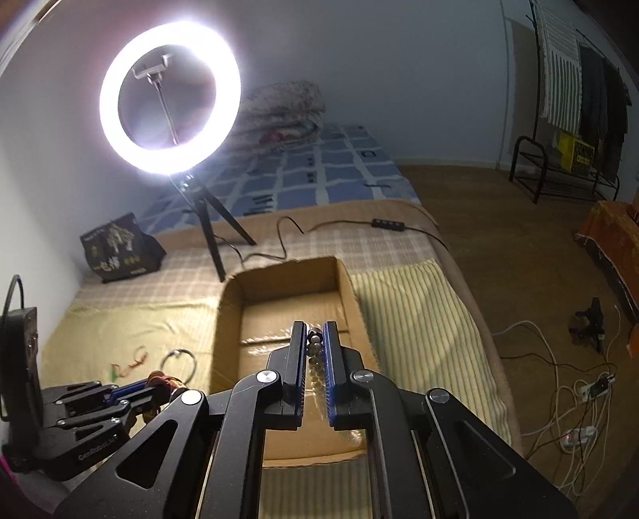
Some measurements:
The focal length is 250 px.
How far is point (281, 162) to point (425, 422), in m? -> ~1.006 m.
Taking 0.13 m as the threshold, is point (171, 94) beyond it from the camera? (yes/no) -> Yes.
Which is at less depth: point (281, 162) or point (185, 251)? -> Point (185, 251).
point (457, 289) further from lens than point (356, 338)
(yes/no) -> Yes.
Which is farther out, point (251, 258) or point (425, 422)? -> Point (251, 258).
